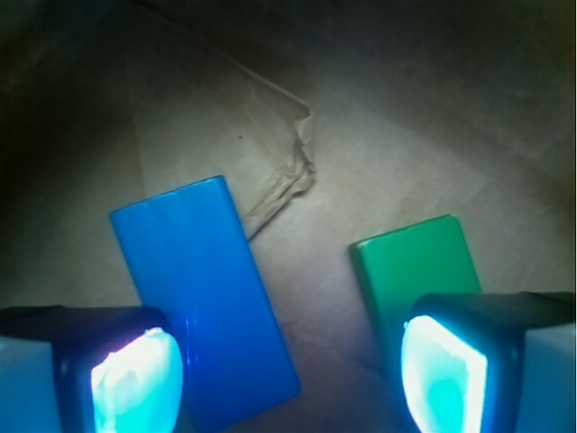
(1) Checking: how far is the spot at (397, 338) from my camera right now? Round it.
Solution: 8 centimeters
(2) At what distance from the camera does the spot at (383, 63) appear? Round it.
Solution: 9 centimeters
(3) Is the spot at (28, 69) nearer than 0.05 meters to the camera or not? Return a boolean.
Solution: False
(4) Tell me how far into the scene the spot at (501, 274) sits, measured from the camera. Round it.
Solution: 9 centimeters
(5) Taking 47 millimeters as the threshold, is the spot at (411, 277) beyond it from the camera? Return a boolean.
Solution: True
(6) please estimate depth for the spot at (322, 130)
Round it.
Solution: 9 centimeters
